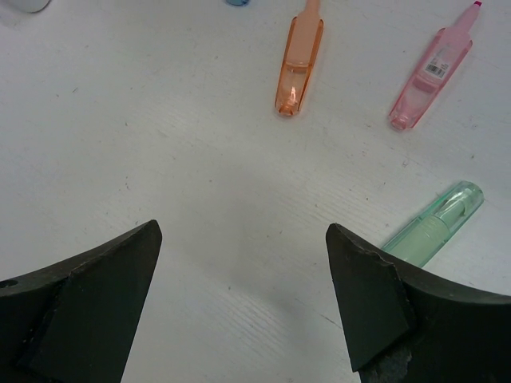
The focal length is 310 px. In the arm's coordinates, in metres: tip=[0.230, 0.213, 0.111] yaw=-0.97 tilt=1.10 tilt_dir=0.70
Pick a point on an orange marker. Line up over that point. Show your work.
Orange marker: pixel (306, 31)
Going straight down, the gripper lands at: (269, 242)
Error right in the image ≈ 0.032 m
Error up in the image ≈ 0.167 m
Image right, in the arm's axes = (cos(yaw), sin(yaw)) = (cos(-0.97), sin(-0.97)) = (0.565, -0.825)
Image up, in the arm's axes = (-sin(yaw), cos(yaw)) = (0.825, 0.565)
Move = error right * image right + error up * image up = 0.032 * (0.565, -0.825) + 0.167 * (0.825, 0.565) = (0.156, 0.068) m
Goal = tip + move = (0.230, 0.213) + (0.156, 0.068) = (0.386, 0.281) m
Length of the move = sqrt(0.156^2 + 0.068^2) = 0.170 m
Lined up to begin with (within 0.02 m)? 0.170 >= 0.02, so no
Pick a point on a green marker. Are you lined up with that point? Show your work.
Green marker: pixel (417, 242)
Going straight down, the gripper lands at: (269, 242)
Error right in the image ≈ 0.104 m
Error up in the image ≈ -0.001 m
Image right, in the arm's axes = (cos(yaw), sin(yaw)) = (cos(-0.97), sin(-0.97)) = (0.565, -0.825)
Image up, in the arm's axes = (-sin(yaw), cos(yaw)) = (0.825, 0.565)
Move = error right * image right + error up * image up = 0.104 * (0.565, -0.825) + (-0.001) * (0.825, 0.565) = (0.058, -0.086) m
Goal = tip + move = (0.230, 0.213) + (0.058, -0.086) = (0.288, 0.127) m
Length of the move = sqrt(0.058^2 + (-0.086)^2) = 0.104 m
Lined up (within 0.02 m)? 0.104 >= 0.02, so no
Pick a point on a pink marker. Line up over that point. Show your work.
Pink marker: pixel (451, 44)
Going straight down, the gripper lands at: (269, 242)
Error right in the image ≈ 0.138 m
Error up in the image ≈ 0.145 m
Image right, in the arm's axes = (cos(yaw), sin(yaw)) = (cos(-0.97), sin(-0.97)) = (0.565, -0.825)
Image up, in the arm's axes = (-sin(yaw), cos(yaw)) = (0.825, 0.565)
Move = error right * image right + error up * image up = 0.138 * (0.565, -0.825) + 0.145 * (0.825, 0.565) = (0.198, -0.032) m
Goal = tip + move = (0.230, 0.213) + (0.198, -0.032) = (0.428, 0.181) m
Length of the move = sqrt(0.198^2 + (-0.032)^2) = 0.201 m
Lined up to begin with (within 0.02 m)? 0.201 >= 0.02, so no
